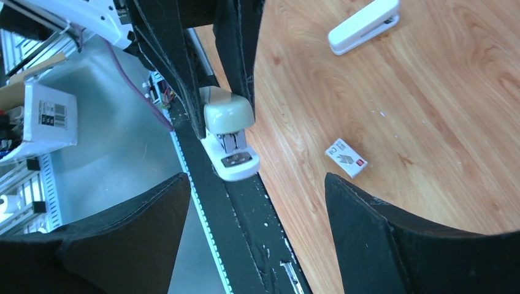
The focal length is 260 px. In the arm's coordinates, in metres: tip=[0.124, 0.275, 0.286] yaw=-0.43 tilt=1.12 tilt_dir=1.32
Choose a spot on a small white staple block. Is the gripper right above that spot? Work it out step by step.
Small white staple block: at (340, 152)
Going straight down, the gripper lands at: (316, 192)
Gap right in the image ≈ 0.040 m
Gap up in the image ≈ 0.056 m
Image right, in the arm's axes = (cos(yaw), sin(yaw)) = (cos(-0.43), sin(-0.43)) = (0.909, -0.417)
Image up, in the arm's axes = (-sin(yaw), cos(yaw)) = (0.417, 0.909)
Move = gap right × image right + gap up × image up = 0.040 × (0.909, -0.417) + 0.056 × (0.417, 0.909) = (0.060, 0.034) m
New position = tip + move = (0.124, 0.275) + (0.060, 0.034) = (0.184, 0.309) m
Distance to move = √(0.060² + 0.034²) = 0.069 m
Lined up (within 0.02 m)? 0.069 ≥ 0.02, so no
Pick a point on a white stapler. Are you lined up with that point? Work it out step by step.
White stapler: at (376, 18)
Going straight down, the gripper lands at: (316, 192)
Gap right in the image ≈ 0.103 m
Gap up in the image ≈ 0.239 m
Image right, in the arm's axes = (cos(yaw), sin(yaw)) = (cos(-0.43), sin(-0.43)) = (0.909, -0.417)
Image up, in the arm's axes = (-sin(yaw), cos(yaw)) = (0.417, 0.909)
Move = gap right × image right + gap up × image up = 0.103 × (0.909, -0.417) + 0.239 × (0.417, 0.909) = (0.193, 0.174) m
New position = tip + move = (0.124, 0.275) + (0.193, 0.174) = (0.317, 0.449) m
Distance to move = √(0.193² + 0.174²) = 0.260 m
Lined up (within 0.02 m)? 0.260 ≥ 0.02, so no
